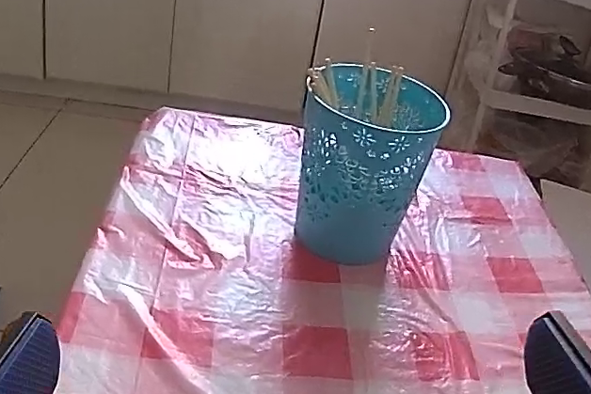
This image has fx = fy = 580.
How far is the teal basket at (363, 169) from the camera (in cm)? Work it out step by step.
Real span ~ 11.0 cm
Edges: (301, 165), (423, 173)
Span in pixels = sqrt((423 - 301)**2 + (173 - 165)**2) = 122 px
Depth = focal length * real span / span in pixels = 580 * 11.0 / 122 = 52.3 cm
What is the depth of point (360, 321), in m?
0.491
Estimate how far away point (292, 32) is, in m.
1.464
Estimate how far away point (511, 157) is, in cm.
136.7
